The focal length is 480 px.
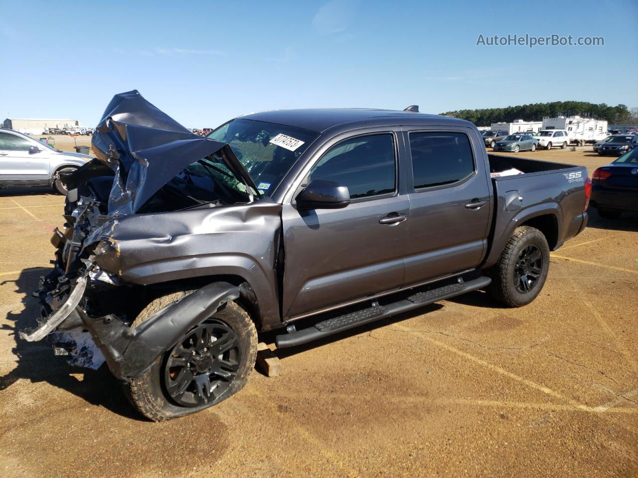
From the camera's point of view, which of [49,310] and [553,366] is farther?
[553,366]

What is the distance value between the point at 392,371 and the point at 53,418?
244cm

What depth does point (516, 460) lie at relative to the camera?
9.43 feet

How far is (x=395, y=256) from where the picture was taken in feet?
12.9

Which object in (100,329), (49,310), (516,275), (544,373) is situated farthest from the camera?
(516,275)

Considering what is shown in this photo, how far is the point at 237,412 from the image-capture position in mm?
3252

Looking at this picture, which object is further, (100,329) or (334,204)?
(334,204)

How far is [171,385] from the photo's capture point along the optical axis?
9.95 ft

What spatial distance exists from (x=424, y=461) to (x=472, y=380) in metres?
1.10

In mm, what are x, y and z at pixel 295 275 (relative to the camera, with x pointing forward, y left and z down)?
(3367, 164, 259)

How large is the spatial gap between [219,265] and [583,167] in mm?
4562

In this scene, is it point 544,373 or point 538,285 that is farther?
point 538,285

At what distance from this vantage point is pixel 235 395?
11.2ft

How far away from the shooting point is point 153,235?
2826 mm

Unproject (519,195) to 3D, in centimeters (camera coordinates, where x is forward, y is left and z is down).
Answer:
(473, -200, -43)

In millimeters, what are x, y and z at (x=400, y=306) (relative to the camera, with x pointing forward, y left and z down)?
(4047, -693, 579)

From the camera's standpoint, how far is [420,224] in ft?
13.0

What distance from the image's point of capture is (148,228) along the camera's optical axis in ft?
9.27

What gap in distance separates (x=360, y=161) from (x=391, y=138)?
16.0 inches

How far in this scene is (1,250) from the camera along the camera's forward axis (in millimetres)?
6695

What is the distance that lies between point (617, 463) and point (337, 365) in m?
1.97

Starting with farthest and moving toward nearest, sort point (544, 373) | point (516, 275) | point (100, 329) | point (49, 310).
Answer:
point (516, 275), point (544, 373), point (49, 310), point (100, 329)

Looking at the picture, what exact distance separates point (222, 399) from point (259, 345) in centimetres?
65
